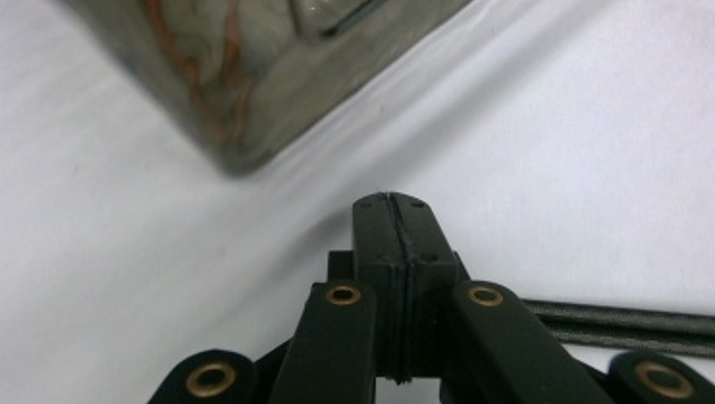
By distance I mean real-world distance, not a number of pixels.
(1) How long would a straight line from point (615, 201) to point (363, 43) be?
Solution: 8.0 cm
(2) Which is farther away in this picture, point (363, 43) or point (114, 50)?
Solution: point (114, 50)
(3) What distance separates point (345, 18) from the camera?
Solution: 9.9 cm
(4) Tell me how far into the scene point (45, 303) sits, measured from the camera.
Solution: 11.5 cm
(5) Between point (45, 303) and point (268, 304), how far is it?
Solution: 6.5 cm
